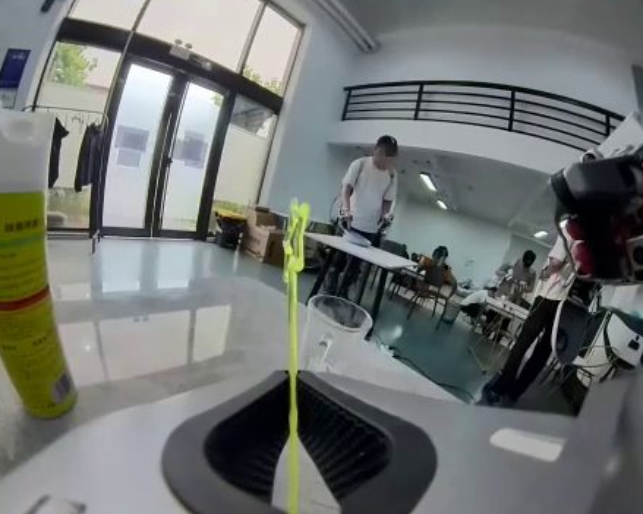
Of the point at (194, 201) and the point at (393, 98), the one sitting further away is the point at (393, 98).
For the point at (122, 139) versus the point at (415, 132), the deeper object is the point at (415, 132).
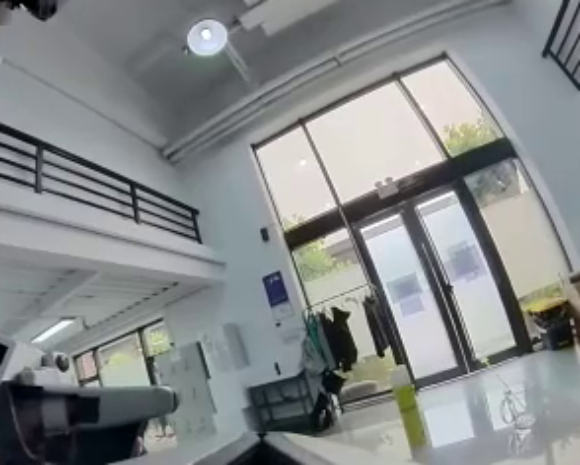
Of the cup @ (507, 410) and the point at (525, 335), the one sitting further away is the point at (525, 335).
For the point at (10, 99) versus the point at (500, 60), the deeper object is the point at (500, 60).
